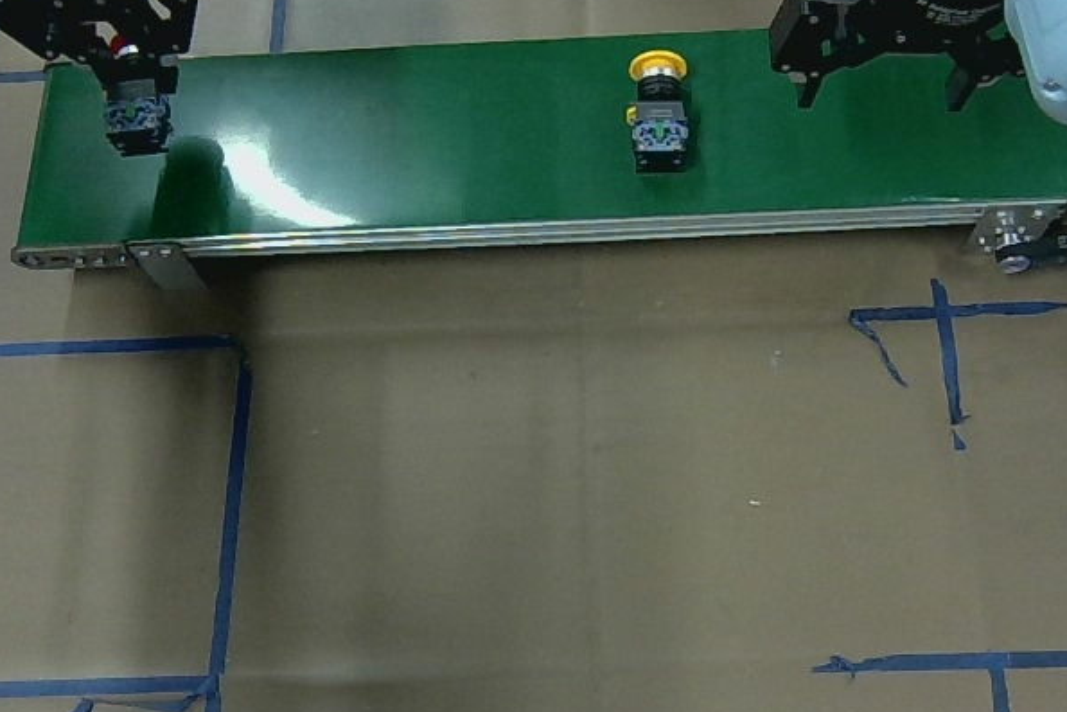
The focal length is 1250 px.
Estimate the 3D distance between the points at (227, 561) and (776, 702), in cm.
36.7
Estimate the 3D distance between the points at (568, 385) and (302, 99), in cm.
28.0
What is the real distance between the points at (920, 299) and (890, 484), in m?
0.138
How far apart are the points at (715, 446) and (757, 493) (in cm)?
4.2
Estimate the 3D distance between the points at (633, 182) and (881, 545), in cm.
29.0
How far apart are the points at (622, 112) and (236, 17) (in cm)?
35.8
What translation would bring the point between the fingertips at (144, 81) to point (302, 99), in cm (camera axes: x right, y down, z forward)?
9.2, -0.1, 6.4
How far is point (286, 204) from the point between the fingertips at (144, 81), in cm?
12.1
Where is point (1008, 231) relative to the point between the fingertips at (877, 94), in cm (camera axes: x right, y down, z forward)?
11.3, 7.5, 9.2
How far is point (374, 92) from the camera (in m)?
0.897
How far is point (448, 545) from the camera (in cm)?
82.9
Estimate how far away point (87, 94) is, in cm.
90.6
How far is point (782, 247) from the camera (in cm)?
90.1
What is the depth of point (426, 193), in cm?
86.0
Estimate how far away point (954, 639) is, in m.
0.782
